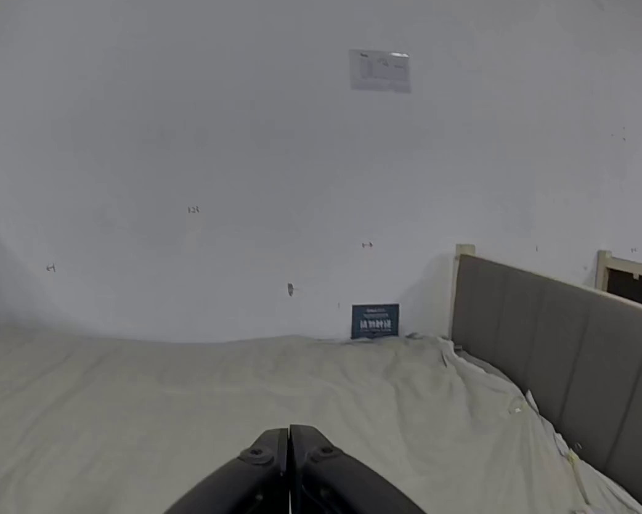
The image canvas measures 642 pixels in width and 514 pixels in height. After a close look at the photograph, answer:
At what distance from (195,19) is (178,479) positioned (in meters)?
1.437

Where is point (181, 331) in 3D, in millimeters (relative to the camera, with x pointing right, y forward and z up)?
(-520, 1218, -275)

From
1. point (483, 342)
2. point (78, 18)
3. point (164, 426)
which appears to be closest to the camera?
point (164, 426)

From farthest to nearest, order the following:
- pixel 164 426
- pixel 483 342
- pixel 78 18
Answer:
1. pixel 78 18
2. pixel 483 342
3. pixel 164 426

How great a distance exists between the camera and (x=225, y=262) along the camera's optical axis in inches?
47.57

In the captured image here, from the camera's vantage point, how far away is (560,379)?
590 mm

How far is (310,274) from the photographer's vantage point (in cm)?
124.2

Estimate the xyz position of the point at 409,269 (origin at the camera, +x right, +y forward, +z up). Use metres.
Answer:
(0.328, 1.273, -0.044)

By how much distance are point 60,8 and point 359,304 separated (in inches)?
71.79

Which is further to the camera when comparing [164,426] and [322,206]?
[322,206]

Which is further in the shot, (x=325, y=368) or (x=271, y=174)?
(x=271, y=174)

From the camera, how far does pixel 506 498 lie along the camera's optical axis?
0.424 meters

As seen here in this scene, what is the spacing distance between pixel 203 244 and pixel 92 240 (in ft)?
1.495

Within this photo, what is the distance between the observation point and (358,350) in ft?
3.596

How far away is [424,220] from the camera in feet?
4.123

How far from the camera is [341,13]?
1132mm

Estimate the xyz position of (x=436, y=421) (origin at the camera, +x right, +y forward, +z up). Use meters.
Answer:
(0.249, 0.662, -0.343)

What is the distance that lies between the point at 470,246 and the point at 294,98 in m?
0.809

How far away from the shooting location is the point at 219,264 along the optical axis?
1207 mm

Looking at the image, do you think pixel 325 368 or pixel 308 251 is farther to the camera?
pixel 308 251

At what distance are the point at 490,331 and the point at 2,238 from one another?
74.78 inches

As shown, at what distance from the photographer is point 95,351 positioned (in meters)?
0.990

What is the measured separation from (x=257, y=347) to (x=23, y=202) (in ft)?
3.808
